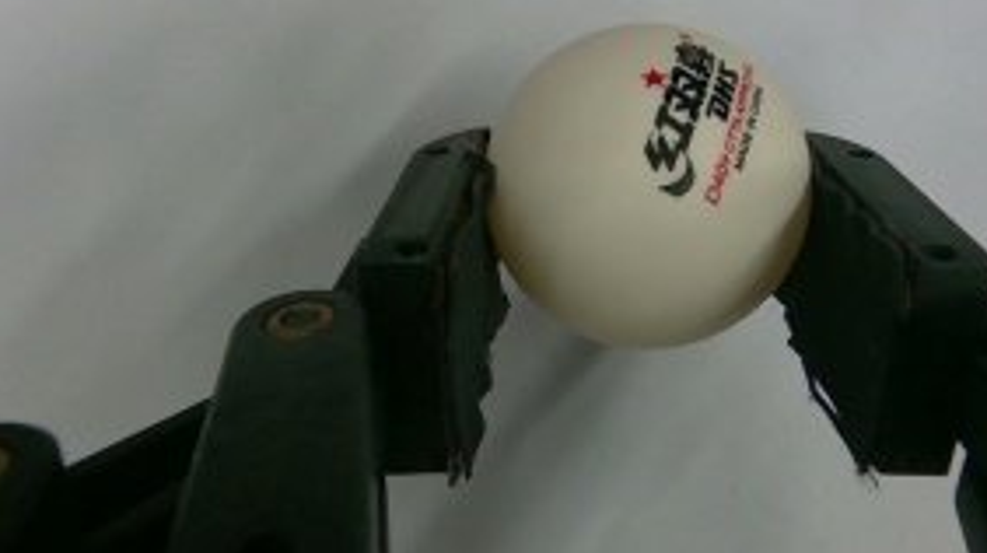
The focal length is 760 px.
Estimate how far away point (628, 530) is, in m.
0.133
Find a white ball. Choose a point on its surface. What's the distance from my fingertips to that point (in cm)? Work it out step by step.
Where the fingertips would meet: at (635, 218), depth ≈ 11.4 cm
White ball: at (649, 159), depth ≈ 6.7 cm
Ahead = object depth − fingertip depth = 6.7 − 11.4 = -4.7 cm
Right of the fingertips ≈ -0.3 cm
Down from the fingertips ≈ -0.8 cm
Straight-line distance = √(ahead² + right² + down²) = √((-4.7)² + (-0.3)² + (-0.8)²) = 4.8 cm
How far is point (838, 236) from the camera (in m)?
0.082
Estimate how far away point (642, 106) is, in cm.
6.7
